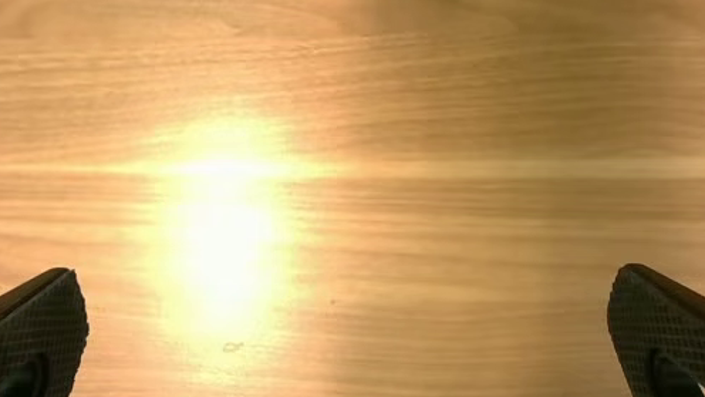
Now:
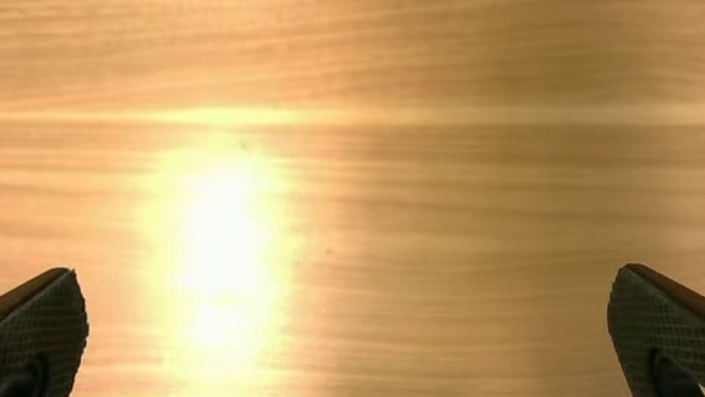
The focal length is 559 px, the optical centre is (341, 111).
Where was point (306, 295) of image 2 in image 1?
[311, 342]
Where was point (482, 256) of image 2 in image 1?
[483, 306]
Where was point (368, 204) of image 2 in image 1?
[372, 255]
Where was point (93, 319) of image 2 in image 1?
[104, 364]
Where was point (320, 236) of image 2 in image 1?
[325, 287]
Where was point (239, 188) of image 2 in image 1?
[245, 240]
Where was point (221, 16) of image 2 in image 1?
[223, 68]
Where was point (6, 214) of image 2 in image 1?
[16, 263]
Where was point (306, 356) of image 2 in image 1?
out of view
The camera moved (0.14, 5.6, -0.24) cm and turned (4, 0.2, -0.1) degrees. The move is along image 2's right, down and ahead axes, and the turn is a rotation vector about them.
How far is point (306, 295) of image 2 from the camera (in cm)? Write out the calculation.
In image 1: (311, 342)
Lens distortion: small
Corrected for the turn = (311, 342) rotated by (-4, -0.2, 0.1) degrees = (308, 389)
Parallax in y = 389 - 295 = 94 px
Pixels from centre = 389 - 111 = 278 px
Depth = (focal length × move down - pixels from centre × move ahead) / parallax = (559 × 5.6 - 278 × (-0.24)) / 94 = (3130.4 - (-66.72)) / 94 = 3197.12 / 94 = 34.0 cm
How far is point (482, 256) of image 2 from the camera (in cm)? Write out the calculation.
In image 1: (483, 306)
Lens distortion: small
Corrected for the turn = (483, 306) rotated by (-4, -0.2, 0.1) degrees = (484, 351)
Parallax in y = 351 - 256 = 95 px
Pixels from centre = 351 - 111 = 240 px
Depth = (focal length × move down - pixels from centre × move ahead) / parallax = (559 × 5.6 - 240 × (-0.24)) / 95 = (3130.4 - (-57.6)) / 95 = 3188 / 95 = 33.6 cm
